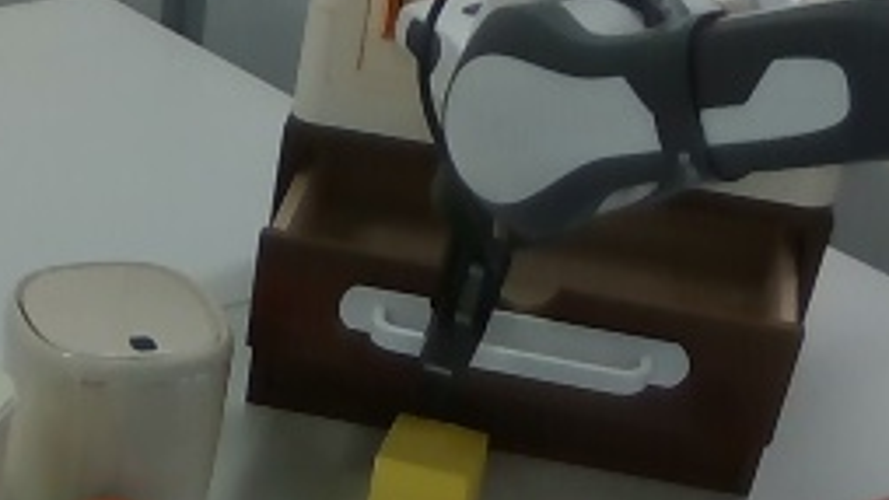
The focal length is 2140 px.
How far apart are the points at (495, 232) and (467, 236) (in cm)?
1.6
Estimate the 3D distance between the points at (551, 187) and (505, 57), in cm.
5.8
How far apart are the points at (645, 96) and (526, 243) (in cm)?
26.0
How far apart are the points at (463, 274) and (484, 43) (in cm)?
22.2
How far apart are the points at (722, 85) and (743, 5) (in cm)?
13.3
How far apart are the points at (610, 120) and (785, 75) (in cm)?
8.7
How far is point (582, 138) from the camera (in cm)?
88.8
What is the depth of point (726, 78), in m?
0.825
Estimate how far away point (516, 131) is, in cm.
90.8
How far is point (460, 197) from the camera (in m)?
1.108
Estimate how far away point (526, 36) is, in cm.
90.6
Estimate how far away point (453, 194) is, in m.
1.112
